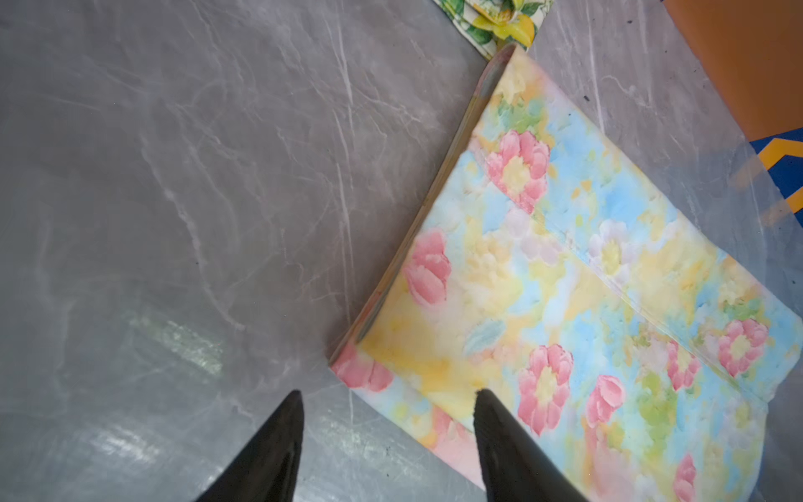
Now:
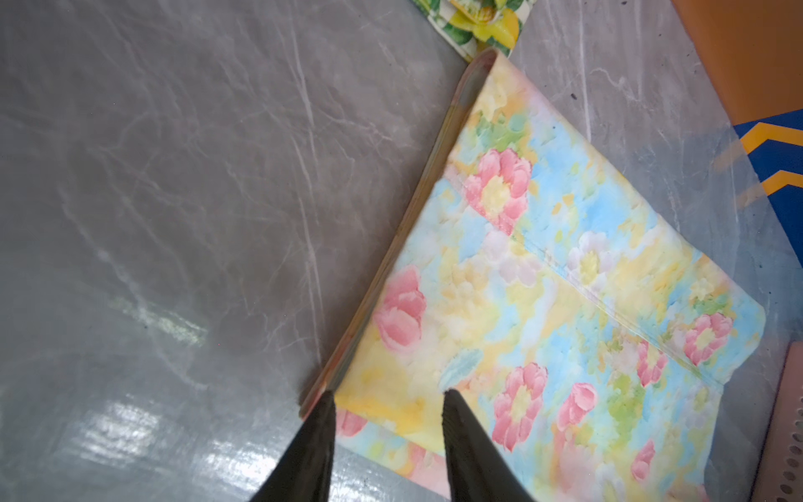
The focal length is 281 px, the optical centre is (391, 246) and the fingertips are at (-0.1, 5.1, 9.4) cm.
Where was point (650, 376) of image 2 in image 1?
[682, 380]
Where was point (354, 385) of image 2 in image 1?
[383, 330]
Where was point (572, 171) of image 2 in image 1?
[589, 158]
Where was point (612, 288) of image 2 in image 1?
[636, 281]
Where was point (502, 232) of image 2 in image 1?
[523, 211]
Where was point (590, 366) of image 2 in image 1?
[616, 358]
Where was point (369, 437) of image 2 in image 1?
[395, 397]
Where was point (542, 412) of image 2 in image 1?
[570, 402]
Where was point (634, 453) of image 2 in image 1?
[673, 468]
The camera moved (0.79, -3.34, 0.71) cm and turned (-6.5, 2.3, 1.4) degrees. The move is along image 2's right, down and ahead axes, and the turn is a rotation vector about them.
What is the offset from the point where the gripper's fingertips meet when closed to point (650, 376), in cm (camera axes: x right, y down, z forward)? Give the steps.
Match in image 1: (682, 380)
Lens distortion: small
Without the rotation = (682, 380) rotated by (6.5, -2.3, -1.4) degrees = (650, 332)
Shift in y = 332 - 376 = -44 px
Pixels from centre = 332 - 246 = 86 px
Depth = (focal length · move down - pixels from centre · move ahead) / shift = (281 · (-3.34) - 86 · 0.71) / (-44) = (-938.54 - 61.06) / (-44) = -999.6 / (-44) = 22.7 cm
Right of the camera ≈ 20.9 cm
Down from the camera ≈ 9.9 cm
Offset = (right, down, depth) - fingertips = (20.9, 9.9, 22.7) - (-0.1, 5.1, 9.4) = (21.0, 4.8, 13.3) cm
Would the fingertips close on that exact spot? no
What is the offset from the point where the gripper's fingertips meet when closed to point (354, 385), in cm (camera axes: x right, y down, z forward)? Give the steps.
Match in image 1: (383, 330)
Lens distortion: small
Without the rotation = (383, 330) rotated by (6.5, -2.3, -1.4) degrees = (374, 297)
Shift in y = 297 - 385 = -88 px
Pixels from centre = 297 - 246 = 51 px
Depth = (focal length · move down - pixels from centre · move ahead) / shift = (281 · (-3.34) - 51 · 0.71) / (-88) = (-938.54 - 36.21) / (-88) = -974.75 / (-88) = 11.1 cm
Right of the camera ≈ -1.5 cm
Down from the camera ≈ 5.1 cm
Offset = (right, down, depth) - fingertips = (-1.5, 5.1, 11.1) - (-0.1, 5.1, 9.4) = (-1.4, 0.0, 1.7) cm
Would the fingertips close on that exact spot? no
